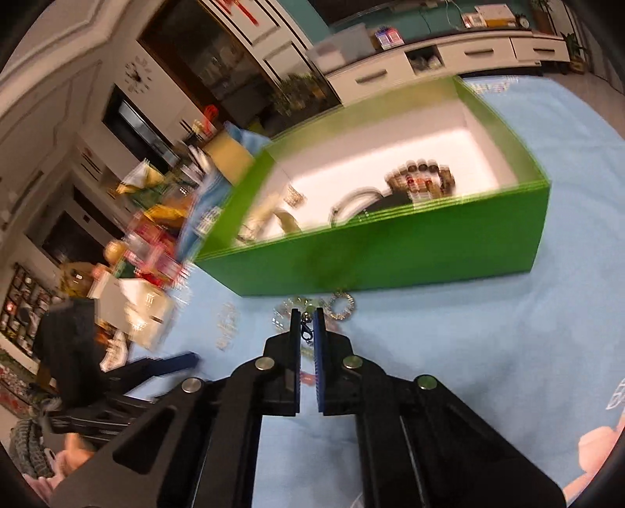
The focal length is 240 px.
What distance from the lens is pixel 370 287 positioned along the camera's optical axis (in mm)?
168

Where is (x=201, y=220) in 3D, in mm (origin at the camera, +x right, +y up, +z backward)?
(-197, 62, -410)

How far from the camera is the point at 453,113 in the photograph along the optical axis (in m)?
0.204

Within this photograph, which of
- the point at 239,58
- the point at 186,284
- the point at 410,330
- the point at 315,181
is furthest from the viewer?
the point at 239,58

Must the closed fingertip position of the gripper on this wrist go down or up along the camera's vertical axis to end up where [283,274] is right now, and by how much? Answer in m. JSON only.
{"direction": "up", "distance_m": 0.022}

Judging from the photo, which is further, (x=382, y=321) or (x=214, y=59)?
(x=214, y=59)

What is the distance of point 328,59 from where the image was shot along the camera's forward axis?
126.8 cm

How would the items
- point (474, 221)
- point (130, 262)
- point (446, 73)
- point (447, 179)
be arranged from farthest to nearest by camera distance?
point (446, 73), point (130, 262), point (447, 179), point (474, 221)

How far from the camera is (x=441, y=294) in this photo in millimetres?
141

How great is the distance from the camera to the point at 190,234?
430 mm

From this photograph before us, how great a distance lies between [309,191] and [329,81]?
5.170ft

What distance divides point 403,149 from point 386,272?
18.5cm

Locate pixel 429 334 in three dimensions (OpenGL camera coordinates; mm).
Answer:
(75, -50, -131)

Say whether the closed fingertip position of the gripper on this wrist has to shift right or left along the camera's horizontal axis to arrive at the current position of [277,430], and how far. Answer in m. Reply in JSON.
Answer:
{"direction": "left", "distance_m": 0.024}

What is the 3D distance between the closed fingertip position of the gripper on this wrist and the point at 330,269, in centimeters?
4.3

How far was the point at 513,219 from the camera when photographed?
8.4cm

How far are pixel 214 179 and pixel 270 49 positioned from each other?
1870 mm

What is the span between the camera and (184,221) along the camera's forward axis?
48.8cm

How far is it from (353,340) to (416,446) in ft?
0.375

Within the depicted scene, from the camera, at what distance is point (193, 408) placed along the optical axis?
52 mm

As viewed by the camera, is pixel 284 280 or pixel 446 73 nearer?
pixel 284 280

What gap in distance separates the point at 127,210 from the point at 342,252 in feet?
15.039

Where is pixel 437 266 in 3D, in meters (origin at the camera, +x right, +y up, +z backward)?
(0.077, -0.007, -0.129)

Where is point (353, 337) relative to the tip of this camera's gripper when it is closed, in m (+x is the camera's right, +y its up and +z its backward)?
(0.030, -0.022, -0.031)

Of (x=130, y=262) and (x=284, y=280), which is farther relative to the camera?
(x=130, y=262)

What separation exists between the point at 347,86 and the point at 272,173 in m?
1.552

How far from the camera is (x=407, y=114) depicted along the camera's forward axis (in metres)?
0.228
